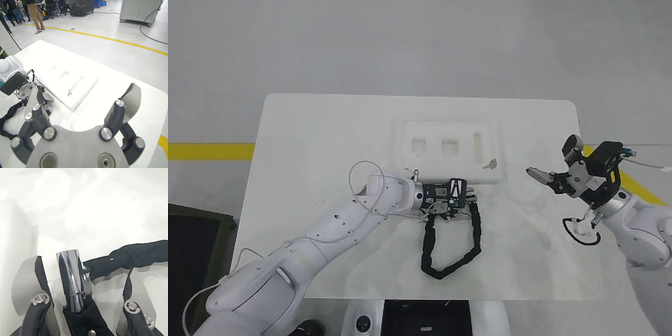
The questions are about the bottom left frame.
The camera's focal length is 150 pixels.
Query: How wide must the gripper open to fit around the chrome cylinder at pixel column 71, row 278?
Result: The chrome cylinder at pixel column 71, row 278: about 0.017m.
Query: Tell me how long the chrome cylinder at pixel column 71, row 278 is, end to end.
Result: 0.047m end to end.
